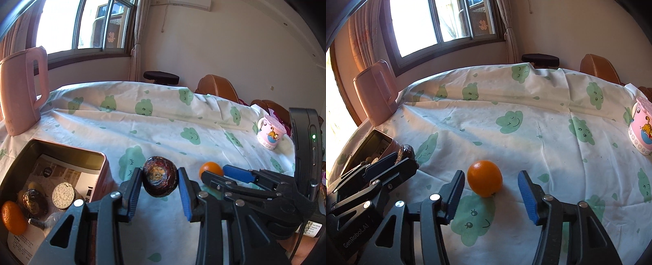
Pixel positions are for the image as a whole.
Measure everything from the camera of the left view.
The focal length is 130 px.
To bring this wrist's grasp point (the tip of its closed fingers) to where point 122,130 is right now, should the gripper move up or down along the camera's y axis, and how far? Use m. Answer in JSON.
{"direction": "up", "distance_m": 0.053}

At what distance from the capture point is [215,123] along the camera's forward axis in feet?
1.06

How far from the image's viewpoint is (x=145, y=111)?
0.30 meters

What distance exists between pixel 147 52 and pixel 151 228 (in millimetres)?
2581

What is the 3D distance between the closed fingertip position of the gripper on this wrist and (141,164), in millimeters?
58

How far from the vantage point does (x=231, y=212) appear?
61 mm

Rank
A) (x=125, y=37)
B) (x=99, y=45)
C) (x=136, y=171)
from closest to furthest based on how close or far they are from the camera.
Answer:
(x=136, y=171) → (x=99, y=45) → (x=125, y=37)

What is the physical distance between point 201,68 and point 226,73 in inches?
19.52

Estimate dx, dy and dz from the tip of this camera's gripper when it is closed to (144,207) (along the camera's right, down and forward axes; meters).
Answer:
(-0.017, 0.047, 0.002)

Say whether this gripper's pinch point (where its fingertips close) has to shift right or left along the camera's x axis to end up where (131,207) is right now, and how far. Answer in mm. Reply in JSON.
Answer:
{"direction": "left", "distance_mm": 18}

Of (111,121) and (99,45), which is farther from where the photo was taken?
(99,45)

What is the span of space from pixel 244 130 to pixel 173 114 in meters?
0.25

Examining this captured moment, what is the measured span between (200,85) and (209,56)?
0.75 m

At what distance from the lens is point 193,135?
0.28 meters

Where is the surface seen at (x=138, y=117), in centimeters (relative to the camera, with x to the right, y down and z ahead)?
(-4.9, -5.0, 28.1)

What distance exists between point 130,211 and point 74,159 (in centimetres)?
12.8

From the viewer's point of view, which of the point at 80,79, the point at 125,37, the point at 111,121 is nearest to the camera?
the point at 111,121

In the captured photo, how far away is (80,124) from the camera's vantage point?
0.738 ft

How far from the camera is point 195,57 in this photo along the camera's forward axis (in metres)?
1.85

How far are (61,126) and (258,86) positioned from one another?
292.0 cm

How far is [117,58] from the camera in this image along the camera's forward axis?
152.9 cm

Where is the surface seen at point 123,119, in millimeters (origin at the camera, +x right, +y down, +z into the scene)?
(-80, -44, 269)

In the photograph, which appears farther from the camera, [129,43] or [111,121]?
[129,43]

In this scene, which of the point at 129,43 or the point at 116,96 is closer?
the point at 116,96

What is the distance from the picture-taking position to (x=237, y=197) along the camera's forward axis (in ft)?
0.26

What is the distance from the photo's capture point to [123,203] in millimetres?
71

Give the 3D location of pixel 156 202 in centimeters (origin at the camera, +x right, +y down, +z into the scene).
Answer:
(-0.3, 7.8, 14.1)
